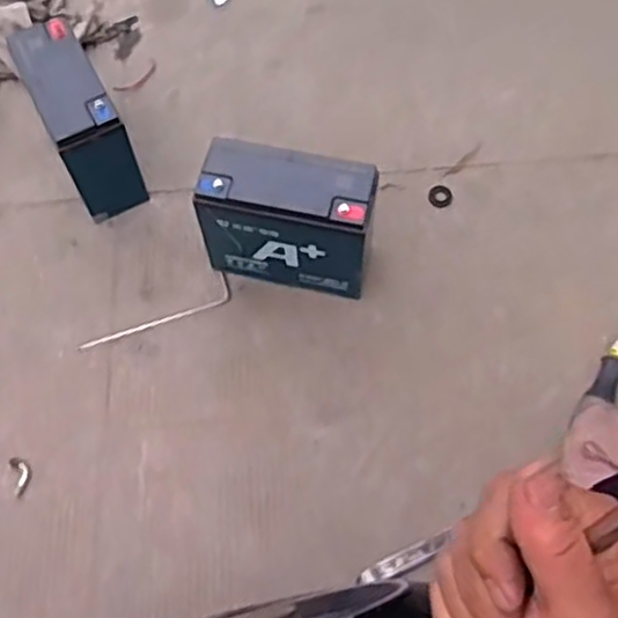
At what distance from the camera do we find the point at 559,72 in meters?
1.022

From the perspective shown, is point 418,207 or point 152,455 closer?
point 152,455

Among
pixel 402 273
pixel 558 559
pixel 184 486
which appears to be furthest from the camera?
pixel 402 273

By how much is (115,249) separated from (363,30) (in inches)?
18.72

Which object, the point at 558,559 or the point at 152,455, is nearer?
the point at 558,559

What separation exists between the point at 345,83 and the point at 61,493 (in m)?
0.614

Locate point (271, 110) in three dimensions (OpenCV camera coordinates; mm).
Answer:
(-51, -266, 992)

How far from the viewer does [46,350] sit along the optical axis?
863 mm

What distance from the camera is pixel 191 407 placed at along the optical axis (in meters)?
0.839

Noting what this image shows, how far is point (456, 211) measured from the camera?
3.056 feet

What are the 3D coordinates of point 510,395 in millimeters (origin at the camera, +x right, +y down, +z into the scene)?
(216, 88, 849)

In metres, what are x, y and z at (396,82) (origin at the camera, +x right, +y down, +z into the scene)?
(0.119, -0.311, 1.020)

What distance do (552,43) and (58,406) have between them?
820mm

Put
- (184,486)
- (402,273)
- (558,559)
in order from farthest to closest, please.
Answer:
(402,273), (184,486), (558,559)

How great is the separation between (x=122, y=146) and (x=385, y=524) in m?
0.486

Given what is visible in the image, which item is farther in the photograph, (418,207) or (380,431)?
(418,207)

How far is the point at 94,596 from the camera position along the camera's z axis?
0.762 metres

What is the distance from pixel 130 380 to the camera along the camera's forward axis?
84.9 cm

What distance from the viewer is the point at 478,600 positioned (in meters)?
0.307

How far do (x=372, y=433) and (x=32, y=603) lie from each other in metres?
0.365

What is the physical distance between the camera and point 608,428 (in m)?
0.753

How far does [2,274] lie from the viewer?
900mm

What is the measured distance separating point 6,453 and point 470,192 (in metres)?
0.607
